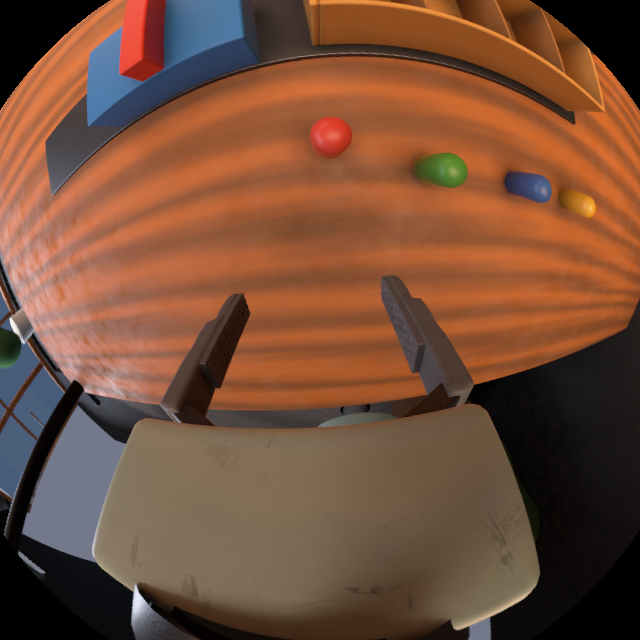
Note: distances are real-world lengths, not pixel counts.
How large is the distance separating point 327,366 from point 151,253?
23.8 cm

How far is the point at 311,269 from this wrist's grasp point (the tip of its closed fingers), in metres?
0.076

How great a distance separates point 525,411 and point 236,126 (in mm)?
1511

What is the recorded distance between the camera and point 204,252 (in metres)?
0.191

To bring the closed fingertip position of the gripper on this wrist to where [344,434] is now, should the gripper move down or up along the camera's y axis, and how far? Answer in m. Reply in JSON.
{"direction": "down", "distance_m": 0.036}

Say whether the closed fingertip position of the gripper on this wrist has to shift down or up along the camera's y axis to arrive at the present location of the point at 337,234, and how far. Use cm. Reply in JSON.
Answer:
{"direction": "up", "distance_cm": 5.7}

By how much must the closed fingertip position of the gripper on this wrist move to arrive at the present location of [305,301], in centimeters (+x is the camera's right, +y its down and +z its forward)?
(-1.0, -0.3, 8.8)

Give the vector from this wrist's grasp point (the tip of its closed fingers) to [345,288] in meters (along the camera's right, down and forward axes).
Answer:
(0.028, -0.015, 0.080)

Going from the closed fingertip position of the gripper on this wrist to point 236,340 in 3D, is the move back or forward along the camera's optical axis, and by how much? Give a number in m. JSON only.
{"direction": "back", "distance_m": 0.018}

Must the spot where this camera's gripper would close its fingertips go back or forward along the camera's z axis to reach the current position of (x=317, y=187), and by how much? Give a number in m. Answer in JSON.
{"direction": "forward", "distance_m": 0.028}

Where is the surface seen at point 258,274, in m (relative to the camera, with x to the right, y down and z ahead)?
(-0.057, -0.042, 0.206)

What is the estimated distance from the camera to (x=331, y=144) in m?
0.105

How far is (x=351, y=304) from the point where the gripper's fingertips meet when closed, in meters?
0.097

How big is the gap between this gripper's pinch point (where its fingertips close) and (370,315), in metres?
0.113

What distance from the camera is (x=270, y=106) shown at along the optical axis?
12.0cm

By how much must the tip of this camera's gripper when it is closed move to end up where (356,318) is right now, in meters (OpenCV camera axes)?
(0.042, 0.013, 0.100)

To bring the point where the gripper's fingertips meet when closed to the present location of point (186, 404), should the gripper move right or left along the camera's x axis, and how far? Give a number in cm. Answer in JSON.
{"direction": "left", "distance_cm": 4.3}

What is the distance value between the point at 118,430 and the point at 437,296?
547.9 centimetres

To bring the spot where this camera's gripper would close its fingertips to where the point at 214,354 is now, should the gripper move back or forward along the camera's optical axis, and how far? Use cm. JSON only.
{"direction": "back", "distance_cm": 4.2}

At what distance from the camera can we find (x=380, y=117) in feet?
0.412
